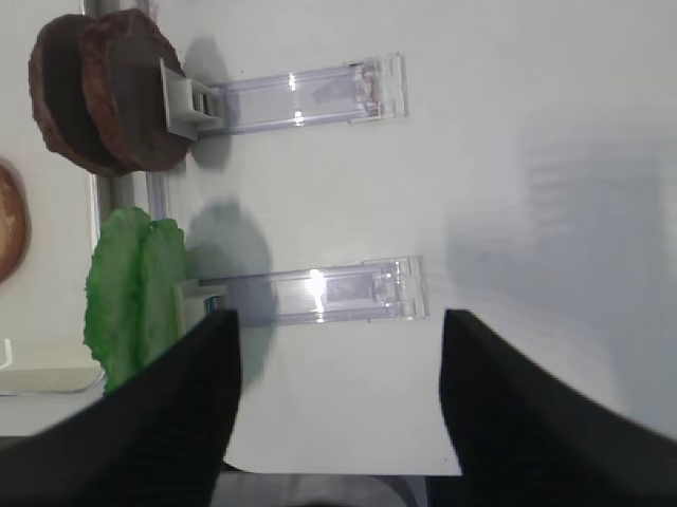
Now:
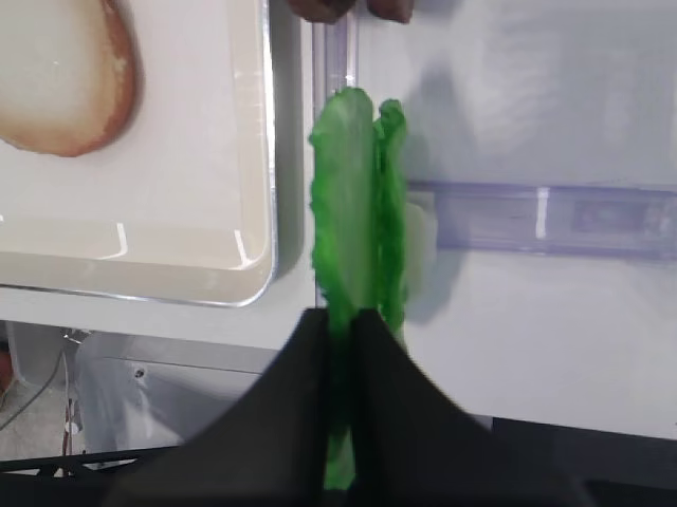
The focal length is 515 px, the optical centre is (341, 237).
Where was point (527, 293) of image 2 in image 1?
[311, 358]
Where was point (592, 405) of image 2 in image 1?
[381, 452]
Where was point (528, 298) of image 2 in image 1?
[313, 362]
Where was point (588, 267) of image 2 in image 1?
[349, 331]
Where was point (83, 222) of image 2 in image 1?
out of view
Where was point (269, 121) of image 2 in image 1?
hidden
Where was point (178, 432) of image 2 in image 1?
out of view
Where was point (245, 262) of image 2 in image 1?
hidden
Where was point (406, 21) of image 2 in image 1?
[155, 170]
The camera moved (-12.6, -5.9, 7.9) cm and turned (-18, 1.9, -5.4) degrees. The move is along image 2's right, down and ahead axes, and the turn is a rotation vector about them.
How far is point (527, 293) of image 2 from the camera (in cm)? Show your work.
Same point in image 1: (311, 358)
Lens distortion: small
With the camera's turn undone = (311, 358) rotated by (18, -1.9, 5.4) degrees = (291, 190)
Parallax in x = 291 - 527 = -236 px
Pixels from centre = 291 - 341 = -50 px
Depth = (focal length · move right - pixels from centre · move ahead) / parallax = (515 · (-12.6) - (-50) · 7.9) / (-236) = (-6489 - (-395)) / (-236) = -6094 / (-236) = 25.8 cm
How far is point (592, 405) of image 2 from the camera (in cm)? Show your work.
Same point in image 1: (381, 452)
Lens distortion: small
With the camera's turn undone = (381, 452) rotated by (18, -1.9, 5.4) degrees = (350, 281)
Parallax in x = 350 - 592 = -242 px
Pixels from centre = 350 - 341 = 9 px
Depth = (focal length · move right - pixels from centre · move ahead) / parallax = (515 · (-12.6) - 9 · 7.9) / (-242) = (-6489 - 71.1) / (-242) = -6560.1 / (-242) = 27.1 cm
